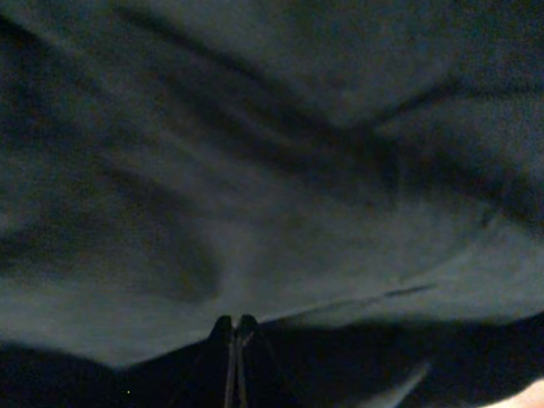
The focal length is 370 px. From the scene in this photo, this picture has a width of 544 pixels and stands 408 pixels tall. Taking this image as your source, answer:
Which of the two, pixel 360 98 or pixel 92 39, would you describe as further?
pixel 360 98

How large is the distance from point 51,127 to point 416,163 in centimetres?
13.5

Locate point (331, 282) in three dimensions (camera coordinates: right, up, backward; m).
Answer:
(0.026, -0.035, -0.166)

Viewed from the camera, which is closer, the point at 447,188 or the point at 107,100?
the point at 107,100

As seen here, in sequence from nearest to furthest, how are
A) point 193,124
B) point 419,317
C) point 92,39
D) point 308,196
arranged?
point 92,39 → point 193,124 → point 308,196 → point 419,317

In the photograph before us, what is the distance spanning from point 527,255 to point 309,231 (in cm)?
11.1

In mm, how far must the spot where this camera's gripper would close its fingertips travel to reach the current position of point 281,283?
67

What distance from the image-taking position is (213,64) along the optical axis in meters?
0.12

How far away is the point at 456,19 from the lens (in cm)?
12.7

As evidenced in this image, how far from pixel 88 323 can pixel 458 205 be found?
6.38 inches

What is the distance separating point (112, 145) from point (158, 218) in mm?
31

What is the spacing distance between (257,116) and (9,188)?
8.8 cm

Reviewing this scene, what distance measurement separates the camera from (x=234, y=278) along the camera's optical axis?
0.499ft

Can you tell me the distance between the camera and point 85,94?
4.36 inches

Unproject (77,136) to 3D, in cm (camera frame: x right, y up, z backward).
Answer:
(-6.4, 2.2, -11.6)

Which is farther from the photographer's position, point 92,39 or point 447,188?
point 447,188

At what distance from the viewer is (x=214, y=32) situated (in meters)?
0.11

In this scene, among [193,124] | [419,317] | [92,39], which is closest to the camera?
[92,39]

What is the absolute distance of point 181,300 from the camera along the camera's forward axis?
0.485 feet

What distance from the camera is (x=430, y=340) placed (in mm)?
208

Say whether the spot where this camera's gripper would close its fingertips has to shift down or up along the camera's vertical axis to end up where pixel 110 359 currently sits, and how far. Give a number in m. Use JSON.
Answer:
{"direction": "down", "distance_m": 0.037}

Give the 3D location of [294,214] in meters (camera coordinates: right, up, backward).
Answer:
(0.008, -0.004, -0.147)

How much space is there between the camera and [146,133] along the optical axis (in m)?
0.12

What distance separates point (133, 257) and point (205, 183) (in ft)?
0.13

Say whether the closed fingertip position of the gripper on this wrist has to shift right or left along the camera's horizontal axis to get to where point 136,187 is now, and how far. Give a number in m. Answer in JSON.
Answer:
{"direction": "left", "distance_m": 0.040}

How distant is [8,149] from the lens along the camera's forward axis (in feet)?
0.37

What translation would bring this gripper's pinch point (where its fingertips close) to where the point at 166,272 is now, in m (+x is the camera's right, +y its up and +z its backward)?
(-0.033, 0.007, -0.047)
